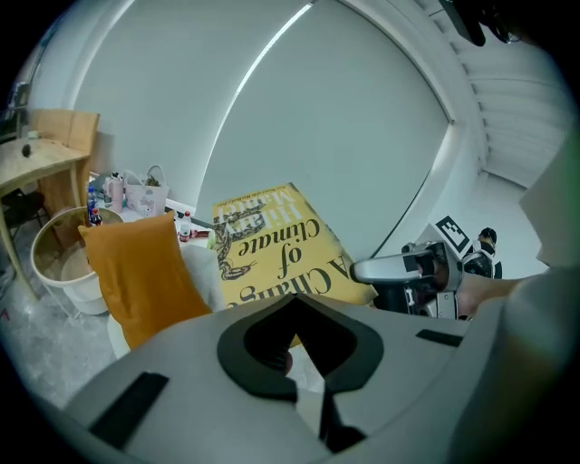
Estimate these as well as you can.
Operator: Identify the one closer to the camera: pixel (x=360, y=202) or pixel (x=176, y=300).
Robot: pixel (x=176, y=300)
Operator: Taking depth into account, what's the distance between pixel (x=334, y=188) and pixel (x=164, y=212), in centimetres? Digits only.
Robot: 126.3
Operator: is pixel (x=343, y=166) behind pixel (x=382, y=227) depth-wise
Yes or no?
Robot: no
Operator: What's the depth of pixel (x=393, y=192) in this frame, in centimetres? Digits only.
Robot: 108.6
Operator: I'd like the distance from the camera to pixel (x=164, y=212). Report lengths in centimetres. Digits only.
Robot: 77.4
Operator: I'd like the distance from the camera to pixel (x=334, y=188). Report lengths in centimetres. Digits only.
Robot: 96.1
Operator: What is the distance between pixel (x=343, y=166) and pixel (x=360, y=202), measured point to point, in centimetres? Digits only.
Robot: 34.4
